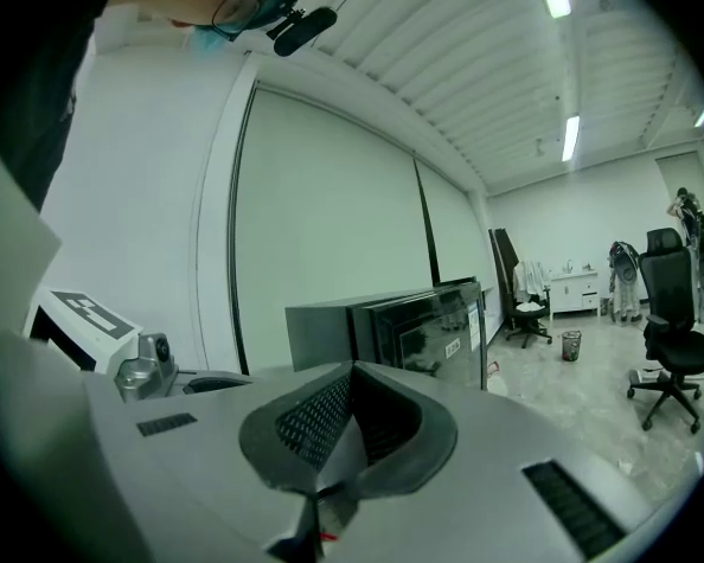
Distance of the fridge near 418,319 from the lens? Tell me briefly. Roughly 0.8 feet from the viewpoint.
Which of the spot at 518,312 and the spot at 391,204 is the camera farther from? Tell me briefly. It's the spot at 518,312.
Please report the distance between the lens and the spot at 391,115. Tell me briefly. Roughly 4.6 feet from the viewpoint.
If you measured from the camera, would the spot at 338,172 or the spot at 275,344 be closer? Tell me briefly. It's the spot at 275,344.
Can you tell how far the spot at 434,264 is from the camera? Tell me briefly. Somewhere near 5.8 feet.
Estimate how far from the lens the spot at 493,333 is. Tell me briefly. Looks like 7.5 feet.
